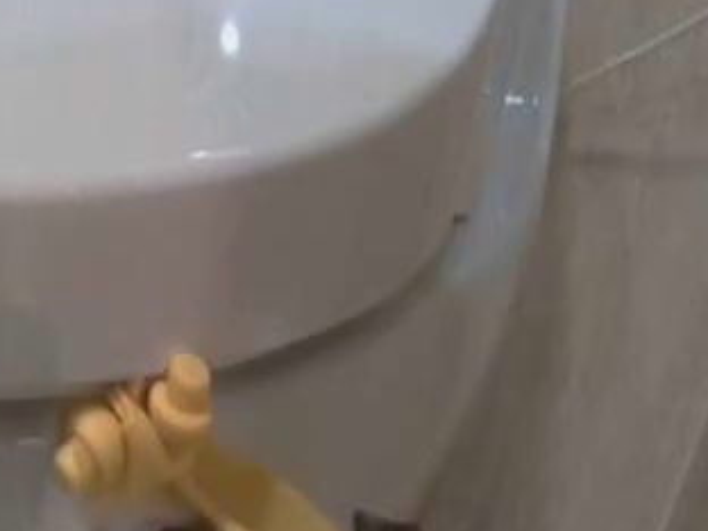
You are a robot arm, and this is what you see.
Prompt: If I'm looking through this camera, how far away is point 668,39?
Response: approximately 70 cm

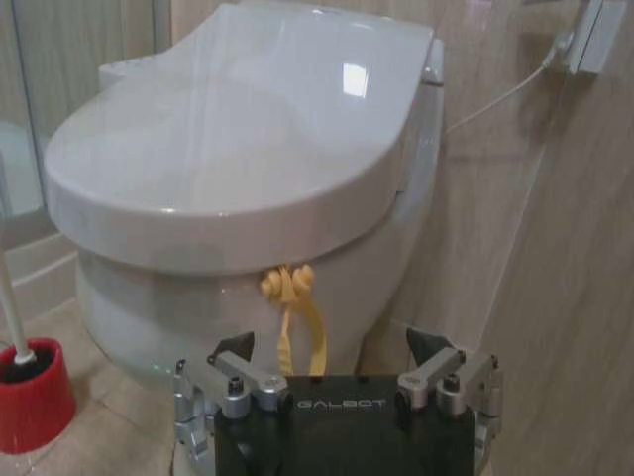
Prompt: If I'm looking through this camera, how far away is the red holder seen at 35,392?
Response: approximately 51 cm

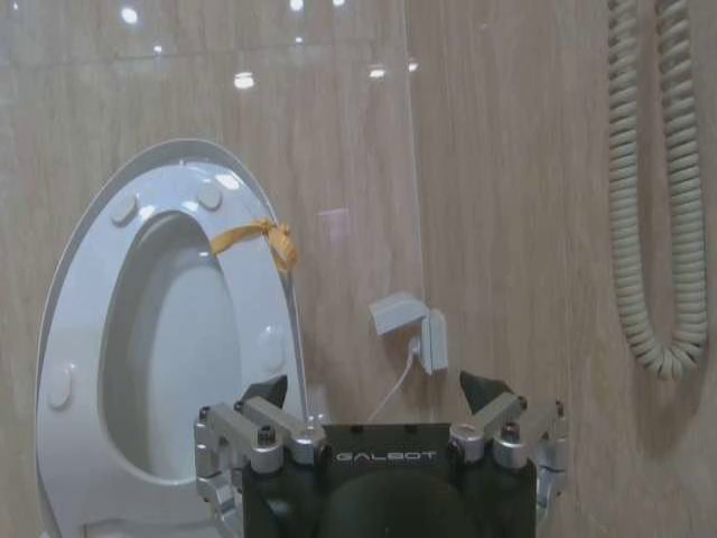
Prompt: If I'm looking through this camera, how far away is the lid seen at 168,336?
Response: approximately 59 cm

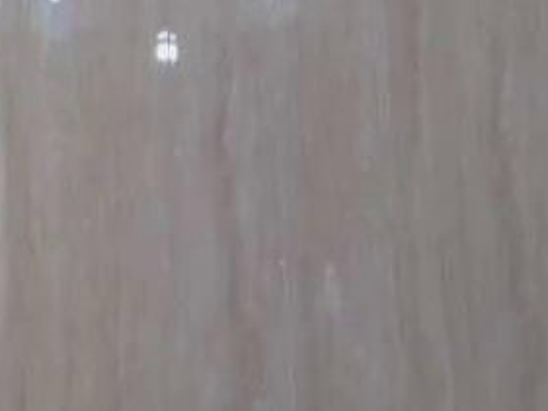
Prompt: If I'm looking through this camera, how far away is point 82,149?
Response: approximately 89 cm

